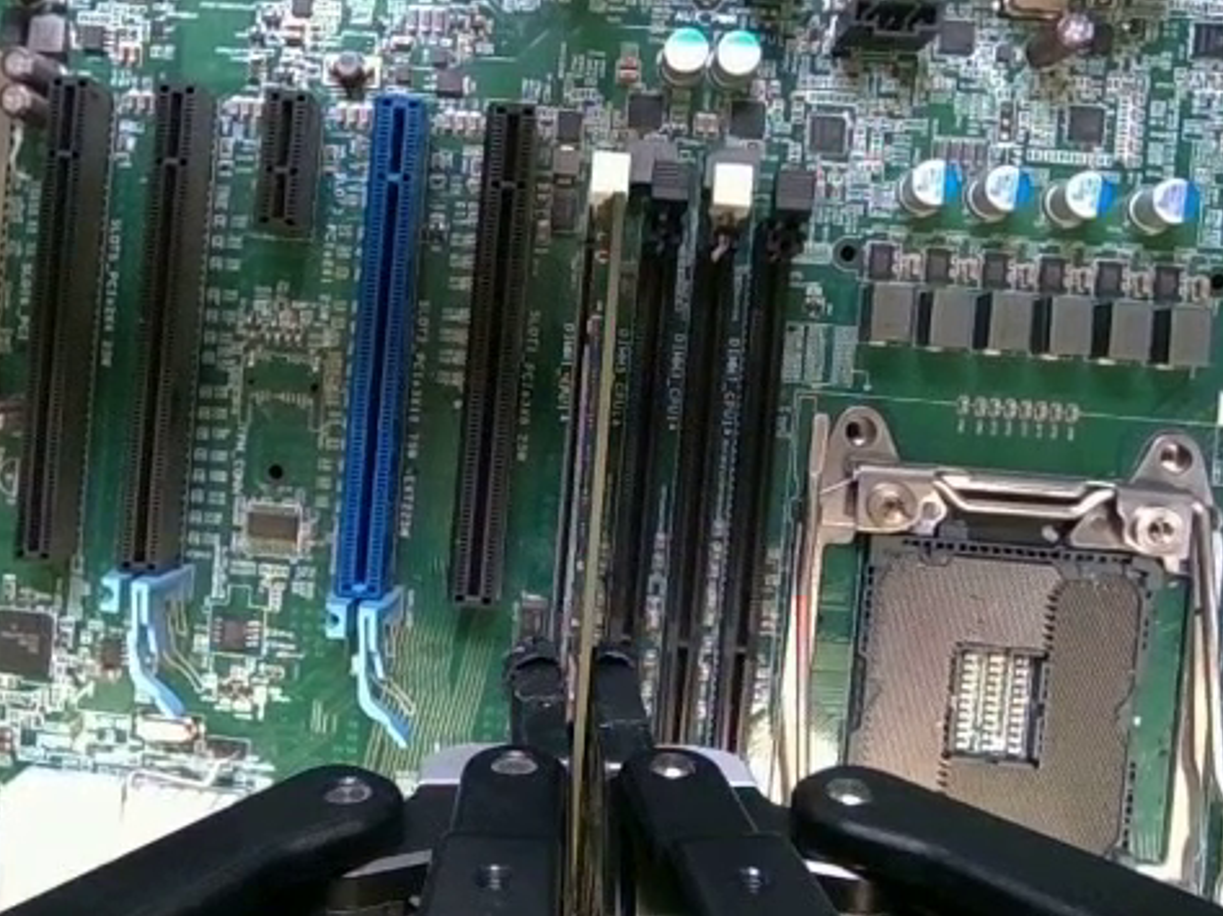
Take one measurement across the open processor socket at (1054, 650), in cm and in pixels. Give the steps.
True size ≈ 7.6 cm
Opposite edges: (787, 623), (1221, 668)
Size in pixels = √((1221 − 787)² + (668 − 623)²) = 436 px
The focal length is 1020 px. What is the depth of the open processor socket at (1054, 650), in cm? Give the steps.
Distance = focal length × true size ÷ size in pixels = 1020 × 7.6 ÷ 436 = 17.8 cm
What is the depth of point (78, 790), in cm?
19.0
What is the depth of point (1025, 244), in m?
0.183
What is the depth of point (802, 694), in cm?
18.1
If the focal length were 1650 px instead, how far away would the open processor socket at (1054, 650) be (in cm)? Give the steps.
Distance = focal length × true size ÷ size in pixels = 1650 × 7.6 ÷ 436 = 28.8 cm
